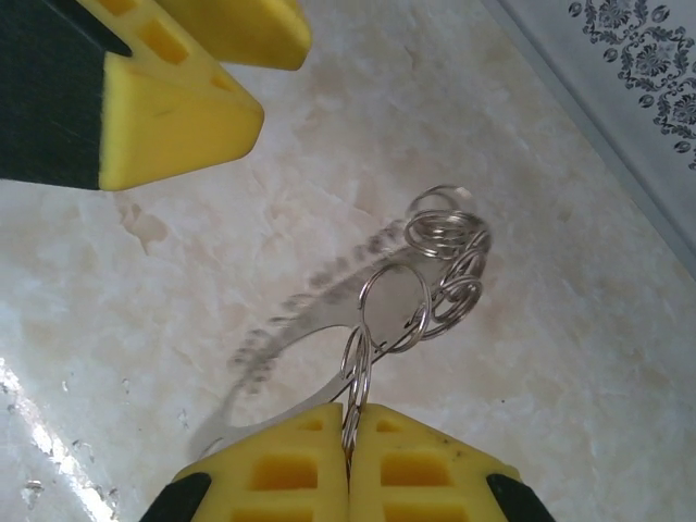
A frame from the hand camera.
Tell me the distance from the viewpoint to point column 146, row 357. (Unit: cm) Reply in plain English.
The estimated depth of point column 146, row 357 from the camera is 34.2 centimeters.

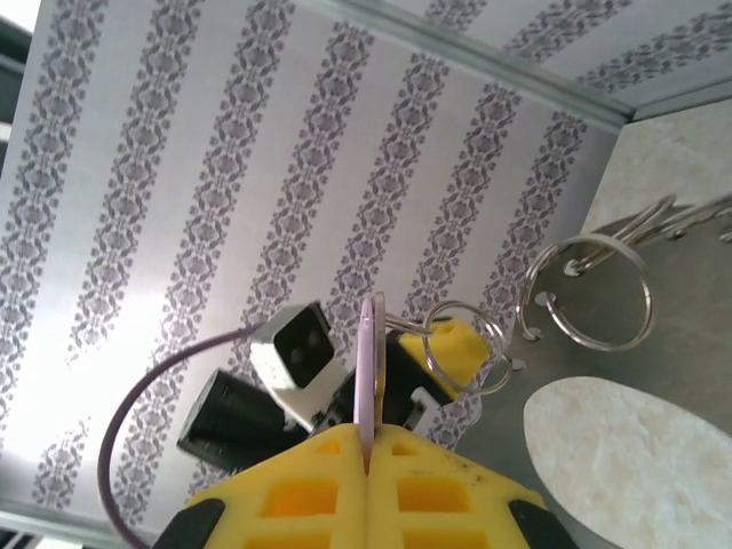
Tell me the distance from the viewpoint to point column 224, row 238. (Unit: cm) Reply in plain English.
The estimated depth of point column 224, row 238 from the camera is 77.2 centimeters.

